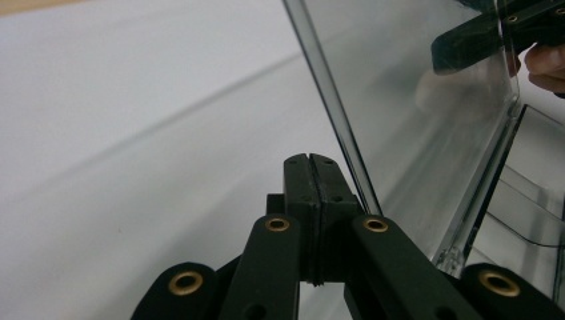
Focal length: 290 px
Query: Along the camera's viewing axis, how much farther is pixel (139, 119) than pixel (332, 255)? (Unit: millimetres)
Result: 99 mm.
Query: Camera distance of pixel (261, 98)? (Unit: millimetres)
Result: 211 mm.
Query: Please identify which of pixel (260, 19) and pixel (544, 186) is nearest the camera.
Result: Pixel (544, 186).
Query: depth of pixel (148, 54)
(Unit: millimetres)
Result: 216 mm.
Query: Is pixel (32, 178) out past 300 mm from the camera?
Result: No.
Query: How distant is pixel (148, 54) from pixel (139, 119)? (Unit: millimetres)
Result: 69 mm.
